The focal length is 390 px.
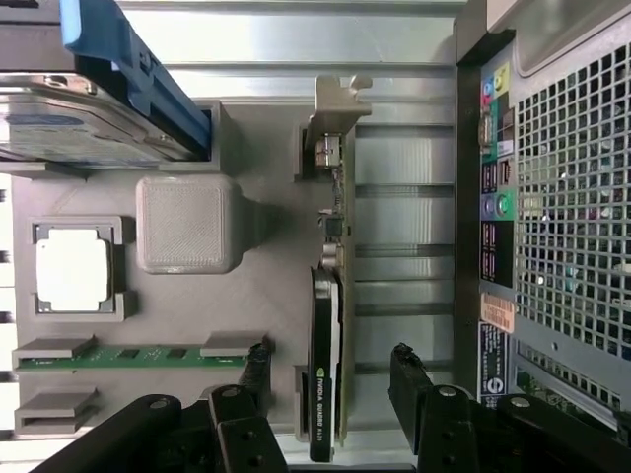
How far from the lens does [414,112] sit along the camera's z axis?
0.257 meters

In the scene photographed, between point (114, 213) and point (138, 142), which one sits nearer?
point (138, 142)

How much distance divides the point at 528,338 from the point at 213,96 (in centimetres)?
23.4

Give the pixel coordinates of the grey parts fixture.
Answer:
(265, 285)

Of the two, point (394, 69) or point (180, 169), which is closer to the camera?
point (180, 169)

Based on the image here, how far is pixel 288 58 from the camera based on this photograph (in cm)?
25.4

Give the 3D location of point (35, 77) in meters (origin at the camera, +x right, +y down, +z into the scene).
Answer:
(-0.072, -0.043, 0.100)

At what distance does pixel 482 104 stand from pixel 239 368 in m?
0.218

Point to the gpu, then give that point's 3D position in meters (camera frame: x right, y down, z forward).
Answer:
(325, 395), at (0.005, 0.073, 0.182)

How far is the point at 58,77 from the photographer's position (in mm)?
100

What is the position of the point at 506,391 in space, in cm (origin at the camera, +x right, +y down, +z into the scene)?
(12.4, 9.8, 25.0)

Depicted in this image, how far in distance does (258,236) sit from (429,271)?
11.6cm

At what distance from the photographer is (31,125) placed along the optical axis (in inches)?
5.53

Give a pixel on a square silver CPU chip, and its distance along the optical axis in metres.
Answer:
(71,270), 0.233 metres

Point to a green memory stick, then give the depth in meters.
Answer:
(118, 354), 0.237 meters

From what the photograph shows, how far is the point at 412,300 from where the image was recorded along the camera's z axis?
26.2 centimetres

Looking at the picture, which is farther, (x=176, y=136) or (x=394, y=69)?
(x=394, y=69)

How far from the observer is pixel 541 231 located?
0.184 metres

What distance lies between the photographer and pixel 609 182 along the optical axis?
14.2cm

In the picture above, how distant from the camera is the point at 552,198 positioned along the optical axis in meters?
0.177

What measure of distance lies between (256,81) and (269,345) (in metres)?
0.174
